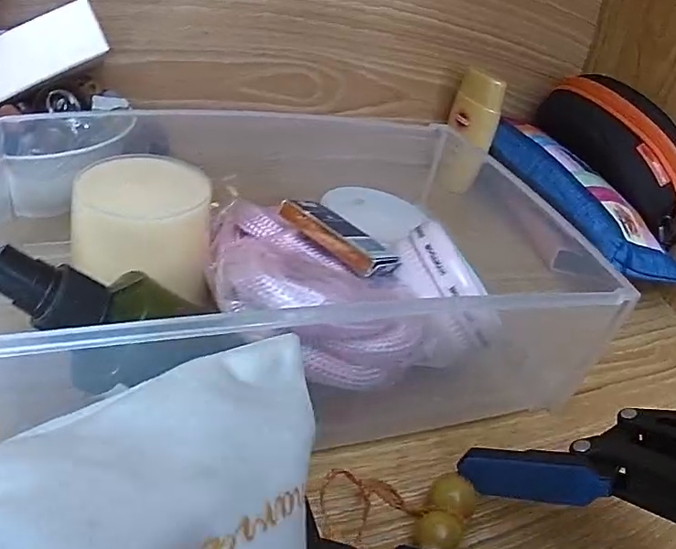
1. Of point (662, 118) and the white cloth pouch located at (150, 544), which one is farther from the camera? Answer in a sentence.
Point (662, 118) is more distant.
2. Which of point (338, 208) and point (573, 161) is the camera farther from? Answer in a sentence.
Point (573, 161), it's more distant.
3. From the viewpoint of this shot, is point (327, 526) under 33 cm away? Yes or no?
Yes.
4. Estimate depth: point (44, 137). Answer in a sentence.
The camera is 23.7 cm from point (44, 137).
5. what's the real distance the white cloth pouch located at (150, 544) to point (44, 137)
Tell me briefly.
Around 22.5 cm, point to point.
